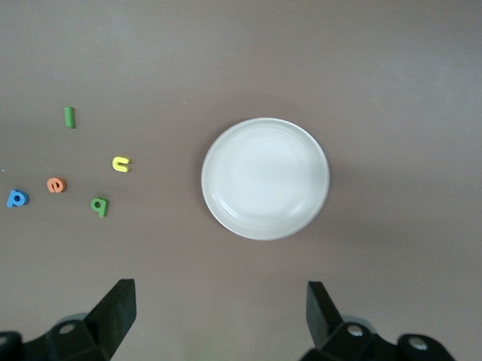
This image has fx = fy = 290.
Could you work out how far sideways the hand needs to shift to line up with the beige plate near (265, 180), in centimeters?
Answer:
5 cm right.
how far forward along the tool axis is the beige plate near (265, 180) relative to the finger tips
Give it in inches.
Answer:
Approximately 13 in.
